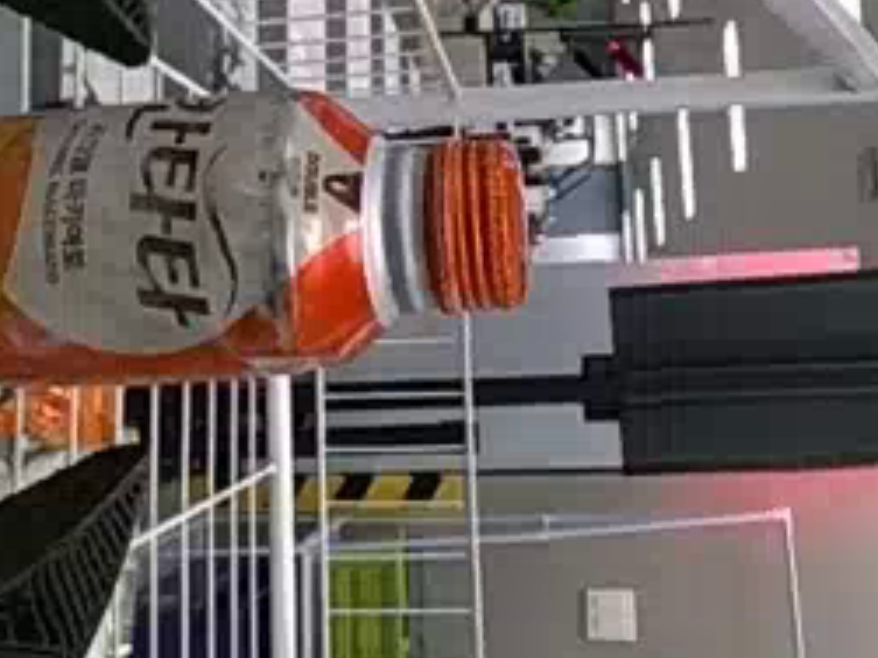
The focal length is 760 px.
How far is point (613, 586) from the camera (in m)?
1.916
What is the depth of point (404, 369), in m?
2.135
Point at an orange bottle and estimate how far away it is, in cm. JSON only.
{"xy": [180, 239], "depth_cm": 14.4}
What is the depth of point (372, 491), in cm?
197.9
